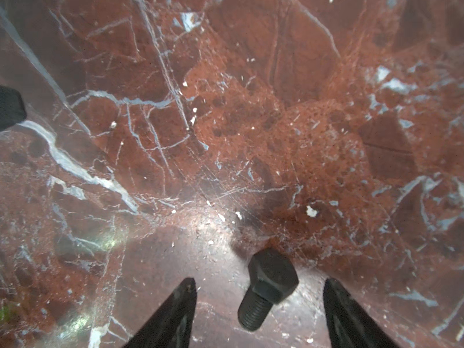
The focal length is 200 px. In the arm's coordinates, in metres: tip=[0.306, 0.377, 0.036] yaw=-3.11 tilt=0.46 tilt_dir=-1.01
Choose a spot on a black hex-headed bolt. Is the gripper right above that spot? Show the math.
Black hex-headed bolt: pixel (269, 287)
Going straight down, the gripper lands at: (255, 287)
Offset right in the image ~ 0.007 m
Offset up in the image ~ 0.001 m
Image right, in the arm's axes = (cos(yaw), sin(yaw)) = (cos(-3.11), sin(-3.11)) = (-1.000, -0.032)
Image up, in the arm's axes = (-sin(yaw), cos(yaw)) = (0.032, -1.000)
Move = offset right * image right + offset up * image up = 0.007 * (-1.000, -0.032) + 0.001 * (0.032, -1.000) = (-0.007, -0.001) m
Target = tip + move = (0.306, 0.377) + (-0.007, -0.001) = (0.299, 0.376) m
Length of the move = sqrt((-0.007)**2 + (-0.001)**2) = 0.007 m
Lined up (within 0.02 m)? 0.007 < 0.02, so yes
